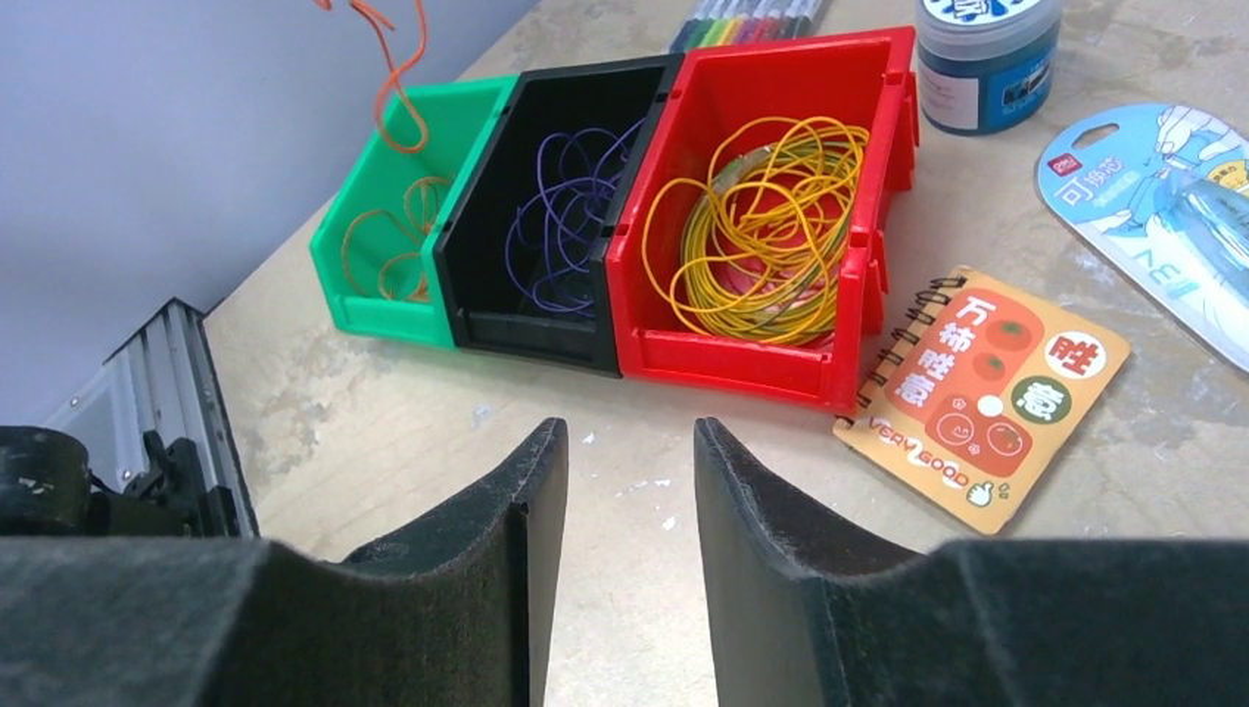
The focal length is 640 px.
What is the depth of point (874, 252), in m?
0.269
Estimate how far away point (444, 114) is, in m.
0.466
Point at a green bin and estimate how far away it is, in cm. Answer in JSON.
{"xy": [461, 106], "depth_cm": 45.3}
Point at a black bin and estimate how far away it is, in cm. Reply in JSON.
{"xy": [548, 324], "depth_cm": 35.3}
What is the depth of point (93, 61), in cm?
50.0
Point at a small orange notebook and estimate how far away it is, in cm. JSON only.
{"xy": [986, 383], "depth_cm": 28.0}
